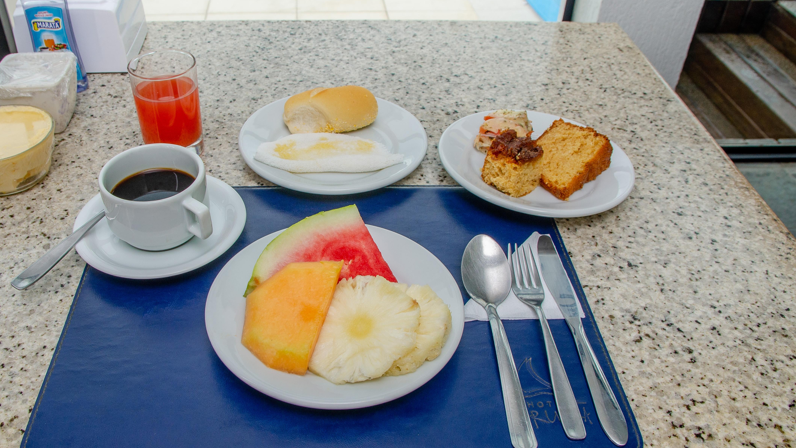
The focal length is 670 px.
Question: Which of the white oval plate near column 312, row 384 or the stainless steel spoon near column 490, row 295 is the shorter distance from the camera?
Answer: the white oval plate

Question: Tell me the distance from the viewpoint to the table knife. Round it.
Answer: about 49 cm

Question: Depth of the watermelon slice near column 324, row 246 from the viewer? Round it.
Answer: about 52 cm

